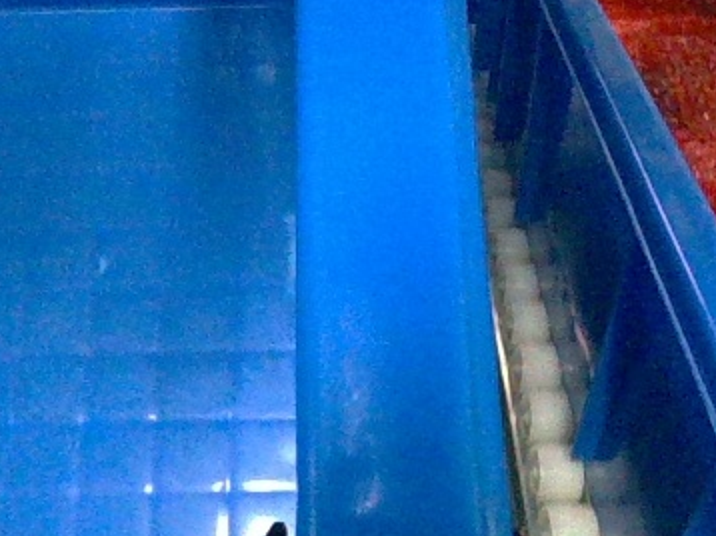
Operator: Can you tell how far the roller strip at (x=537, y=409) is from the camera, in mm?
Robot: About 355 mm from the camera.
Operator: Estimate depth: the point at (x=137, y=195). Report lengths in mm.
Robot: About 265 mm from the camera.
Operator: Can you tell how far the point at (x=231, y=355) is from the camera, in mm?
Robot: It's about 240 mm away.
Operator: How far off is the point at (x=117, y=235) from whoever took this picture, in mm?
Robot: Roughly 258 mm.
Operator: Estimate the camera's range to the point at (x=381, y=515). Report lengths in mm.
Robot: The depth is 66 mm.
